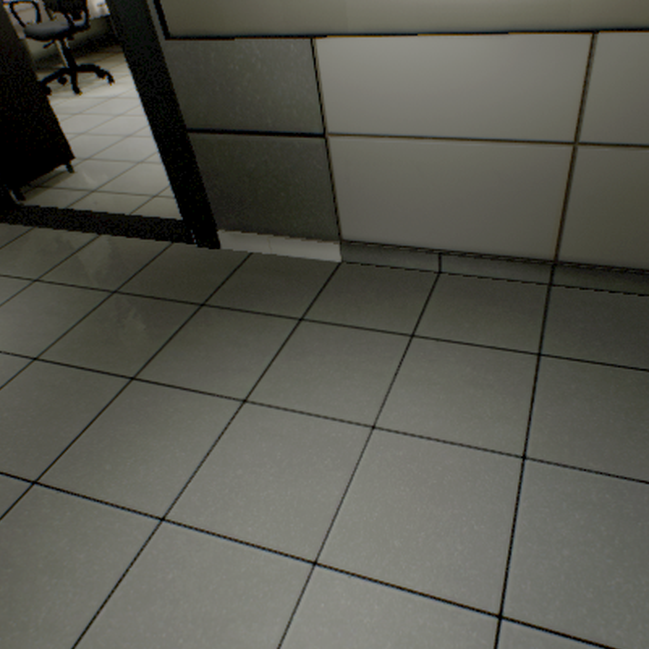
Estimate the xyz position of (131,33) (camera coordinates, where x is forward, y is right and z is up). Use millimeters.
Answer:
(2322, -770, 1184)

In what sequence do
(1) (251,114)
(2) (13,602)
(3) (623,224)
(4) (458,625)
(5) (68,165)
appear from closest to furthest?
1. (4) (458,625)
2. (2) (13,602)
3. (3) (623,224)
4. (1) (251,114)
5. (5) (68,165)

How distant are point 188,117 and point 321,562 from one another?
6.61ft

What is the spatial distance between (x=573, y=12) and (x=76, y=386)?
219cm

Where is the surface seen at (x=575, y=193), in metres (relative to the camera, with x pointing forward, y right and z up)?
(1.96, 0.99, 0.51)

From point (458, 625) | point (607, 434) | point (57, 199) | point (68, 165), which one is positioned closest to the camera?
point (458, 625)

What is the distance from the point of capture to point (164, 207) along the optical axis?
11.2 ft

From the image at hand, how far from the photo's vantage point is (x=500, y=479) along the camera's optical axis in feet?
4.88

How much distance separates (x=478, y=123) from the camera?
197 cm

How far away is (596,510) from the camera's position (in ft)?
4.45

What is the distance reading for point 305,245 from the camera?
8.66 feet

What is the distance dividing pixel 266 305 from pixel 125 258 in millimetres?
991

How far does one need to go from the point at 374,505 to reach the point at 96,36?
336 inches

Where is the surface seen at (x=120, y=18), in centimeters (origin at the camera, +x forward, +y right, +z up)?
(230, -81, 123)

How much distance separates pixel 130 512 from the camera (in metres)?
1.62

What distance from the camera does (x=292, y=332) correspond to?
7.27 ft

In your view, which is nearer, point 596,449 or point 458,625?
point 458,625

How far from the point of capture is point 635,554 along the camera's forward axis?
4.08 feet

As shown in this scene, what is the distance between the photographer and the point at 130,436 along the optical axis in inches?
74.0

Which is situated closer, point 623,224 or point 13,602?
point 13,602

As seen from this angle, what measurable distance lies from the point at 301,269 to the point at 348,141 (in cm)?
66

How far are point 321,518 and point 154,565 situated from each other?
0.47 metres

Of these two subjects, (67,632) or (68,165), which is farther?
(68,165)
